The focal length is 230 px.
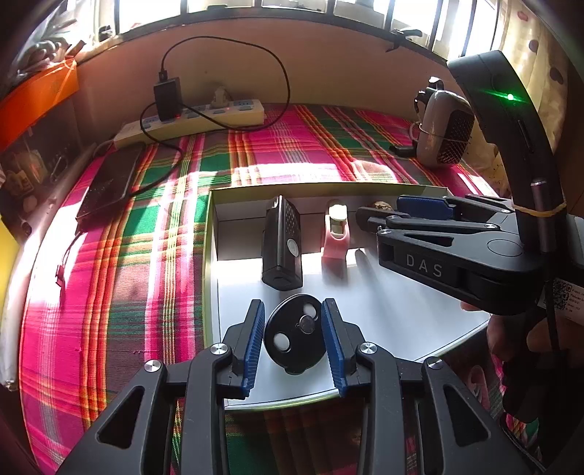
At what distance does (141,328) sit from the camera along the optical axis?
0.410ft

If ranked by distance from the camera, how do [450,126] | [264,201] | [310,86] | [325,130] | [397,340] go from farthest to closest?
1. [310,86]
2. [325,130]
3. [450,126]
4. [264,201]
5. [397,340]

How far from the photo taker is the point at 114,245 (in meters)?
0.16

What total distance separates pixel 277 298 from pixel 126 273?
12.7 cm

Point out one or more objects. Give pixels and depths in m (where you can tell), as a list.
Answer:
- pink holder [337, 234]: 0.163 m
- black disc [295, 334]: 0.114 m
- power strip [193, 117]: 0.278 m
- walnut [381, 205]
- grey heater [445, 128]: 0.231 m
- dark phone [109, 179]: 0.200 m

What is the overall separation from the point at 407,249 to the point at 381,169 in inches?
8.32

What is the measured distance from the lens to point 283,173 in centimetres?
23.2

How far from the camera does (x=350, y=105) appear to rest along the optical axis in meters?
0.43

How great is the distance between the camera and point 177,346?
4.82 inches

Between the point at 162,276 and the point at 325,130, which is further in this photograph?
the point at 325,130

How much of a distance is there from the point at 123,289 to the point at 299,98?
46.2 cm

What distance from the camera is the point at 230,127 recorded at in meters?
0.29

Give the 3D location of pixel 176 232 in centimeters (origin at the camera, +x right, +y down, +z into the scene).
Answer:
(-9.9, -1.3, 17.5)

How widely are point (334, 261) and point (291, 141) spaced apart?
19.3cm

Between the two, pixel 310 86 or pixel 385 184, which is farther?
pixel 310 86

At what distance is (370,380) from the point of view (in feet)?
0.22

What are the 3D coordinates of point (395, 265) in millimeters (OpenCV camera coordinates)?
(50, 8, 101)

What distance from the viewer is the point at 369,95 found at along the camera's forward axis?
0.41 meters
